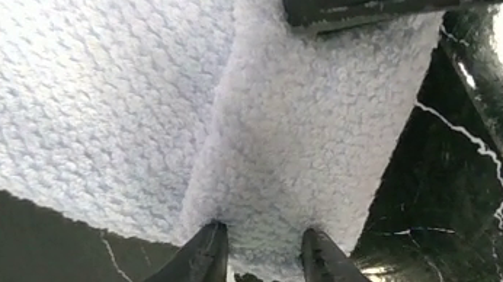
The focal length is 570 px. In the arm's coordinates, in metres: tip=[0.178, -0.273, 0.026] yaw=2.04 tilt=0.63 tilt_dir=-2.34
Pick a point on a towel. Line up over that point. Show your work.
Towel: at (44, 0)
Spot straight below the gripper: (268, 240)
Gap right in the image: about -0.059 m
Gap up in the image: about 0.061 m
Image right, in the arm's axes = (cos(yaw), sin(yaw)) = (cos(2.04), sin(2.04)) = (-0.452, 0.892)
Image up, in the arm's axes = (-sin(yaw), cos(yaw)) = (-0.892, -0.452)
Move = gap right * image right + gap up * image up = -0.059 * (-0.452, 0.892) + 0.061 * (-0.892, -0.452) = (-0.028, -0.080) m
New position = tip + move = (0.178, -0.273) + (-0.028, -0.080) = (0.150, -0.353) m
Length of the move = sqrt((-0.028)^2 + (-0.080)^2) = 0.085 m
Lined up before the move (within 0.02 m)? 0.085 >= 0.02, so no
